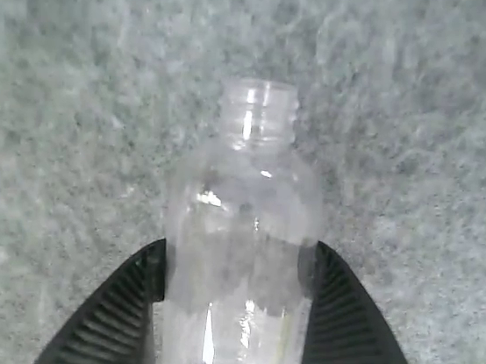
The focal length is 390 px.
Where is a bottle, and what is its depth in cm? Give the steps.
Pixel: (245, 205)
Edge pixels: (166, 238), (315, 243)
Size in the image = sqrt((315 - 166)^2 + (243 - 238)^2) = 149 px
True size ≈ 4.8 cm
Distance from the camera = focal length * true size / size in the image = 390 * 4.8 / 149 = 12.6 cm
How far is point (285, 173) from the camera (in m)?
0.118
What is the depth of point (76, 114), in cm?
12.0
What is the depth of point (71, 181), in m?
0.130
